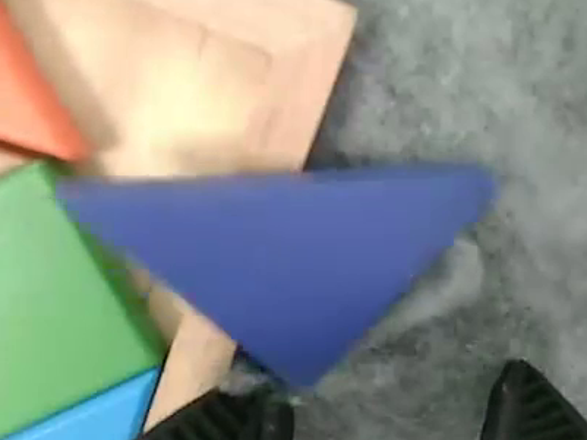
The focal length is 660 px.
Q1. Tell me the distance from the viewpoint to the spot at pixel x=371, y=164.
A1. Around 0.113 m.

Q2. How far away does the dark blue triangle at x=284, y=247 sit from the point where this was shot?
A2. Somewhere near 0.099 m.

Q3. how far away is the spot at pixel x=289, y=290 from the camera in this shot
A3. About 0.102 m from the camera.

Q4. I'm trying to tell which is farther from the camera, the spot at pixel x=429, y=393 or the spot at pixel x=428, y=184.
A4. the spot at pixel x=429, y=393

